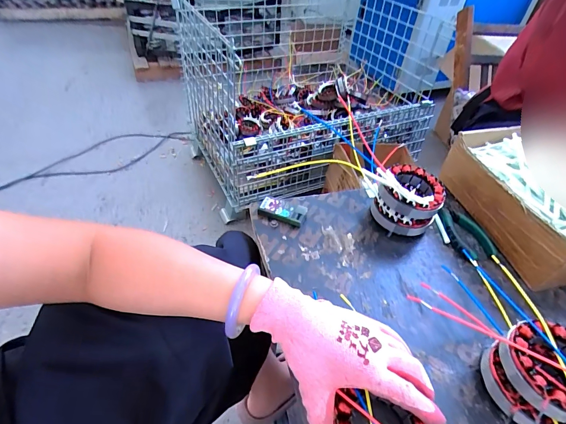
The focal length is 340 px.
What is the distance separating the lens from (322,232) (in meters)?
0.48

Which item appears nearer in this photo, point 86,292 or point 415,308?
point 86,292

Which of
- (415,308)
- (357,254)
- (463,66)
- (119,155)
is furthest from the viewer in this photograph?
(119,155)

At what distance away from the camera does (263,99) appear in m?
1.43

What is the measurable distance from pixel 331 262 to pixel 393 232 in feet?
0.34

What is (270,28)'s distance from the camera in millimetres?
2092

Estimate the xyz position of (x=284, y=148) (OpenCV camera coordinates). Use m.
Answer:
(0.006, -0.200, 1.078)

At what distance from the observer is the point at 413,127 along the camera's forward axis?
126.2cm

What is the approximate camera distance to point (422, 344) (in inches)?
14.85

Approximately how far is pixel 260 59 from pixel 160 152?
0.78 meters

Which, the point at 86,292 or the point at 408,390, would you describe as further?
the point at 86,292

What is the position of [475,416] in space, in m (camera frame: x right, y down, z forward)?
(0.187, 0.199, 0.332)

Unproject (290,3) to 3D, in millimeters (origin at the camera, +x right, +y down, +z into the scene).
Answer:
(33, -958, 1568)

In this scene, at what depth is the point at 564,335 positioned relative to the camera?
0.33m

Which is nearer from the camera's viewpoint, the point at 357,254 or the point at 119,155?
the point at 357,254

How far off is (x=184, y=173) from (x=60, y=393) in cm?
124.4

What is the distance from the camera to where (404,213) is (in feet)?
1.48

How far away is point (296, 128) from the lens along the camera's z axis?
3.531 ft

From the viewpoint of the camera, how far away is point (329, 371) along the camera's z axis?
0.913ft

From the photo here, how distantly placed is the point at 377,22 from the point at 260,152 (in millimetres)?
747

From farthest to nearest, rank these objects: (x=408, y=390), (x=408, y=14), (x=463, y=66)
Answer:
(x=408, y=14), (x=463, y=66), (x=408, y=390)

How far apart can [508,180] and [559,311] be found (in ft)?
0.58

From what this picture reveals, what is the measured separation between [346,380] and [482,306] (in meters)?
0.24
